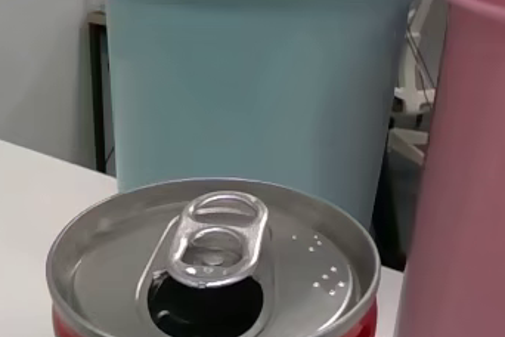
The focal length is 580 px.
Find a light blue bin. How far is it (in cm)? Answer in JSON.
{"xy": [294, 68], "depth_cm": 24.1}
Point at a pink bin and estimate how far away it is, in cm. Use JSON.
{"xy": [486, 312], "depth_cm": 23.0}
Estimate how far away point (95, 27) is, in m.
1.869
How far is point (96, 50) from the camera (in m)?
1.892
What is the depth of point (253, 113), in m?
0.251
